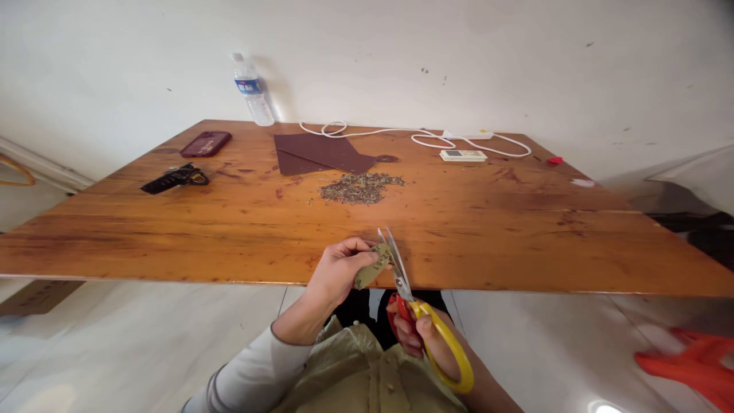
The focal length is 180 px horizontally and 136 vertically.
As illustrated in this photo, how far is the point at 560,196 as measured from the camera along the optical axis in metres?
0.42

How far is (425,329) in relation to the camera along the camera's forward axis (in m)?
0.19

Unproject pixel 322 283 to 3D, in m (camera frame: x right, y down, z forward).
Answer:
(-0.041, 0.112, 0.200)

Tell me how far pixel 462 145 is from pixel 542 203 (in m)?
0.32

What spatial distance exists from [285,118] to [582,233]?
88.4 cm

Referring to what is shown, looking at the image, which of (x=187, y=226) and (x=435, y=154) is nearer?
(x=187, y=226)

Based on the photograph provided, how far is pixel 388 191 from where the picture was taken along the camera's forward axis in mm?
405

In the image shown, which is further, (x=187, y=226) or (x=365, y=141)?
(x=365, y=141)

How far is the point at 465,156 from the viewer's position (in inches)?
19.70

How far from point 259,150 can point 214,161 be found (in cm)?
11.5

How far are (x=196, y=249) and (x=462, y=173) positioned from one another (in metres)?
0.60

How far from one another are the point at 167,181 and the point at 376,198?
43.7 cm

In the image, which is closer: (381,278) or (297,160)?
(381,278)

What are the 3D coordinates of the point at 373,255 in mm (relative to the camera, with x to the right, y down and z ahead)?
(19, 86, 239)

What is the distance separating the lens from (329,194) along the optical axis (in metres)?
0.39

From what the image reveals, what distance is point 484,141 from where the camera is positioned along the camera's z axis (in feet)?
1.95

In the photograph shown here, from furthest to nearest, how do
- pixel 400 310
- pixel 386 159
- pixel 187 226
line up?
1. pixel 386 159
2. pixel 187 226
3. pixel 400 310

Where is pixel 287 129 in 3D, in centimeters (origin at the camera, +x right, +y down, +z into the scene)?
(-24.7, -35.4, 61.6)

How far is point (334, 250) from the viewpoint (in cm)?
23.5

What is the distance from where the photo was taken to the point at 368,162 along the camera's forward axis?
1.578 feet

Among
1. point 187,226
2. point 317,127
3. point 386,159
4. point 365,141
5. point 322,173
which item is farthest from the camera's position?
point 317,127

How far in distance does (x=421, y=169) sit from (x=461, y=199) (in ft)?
0.49

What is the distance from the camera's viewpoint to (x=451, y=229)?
336mm
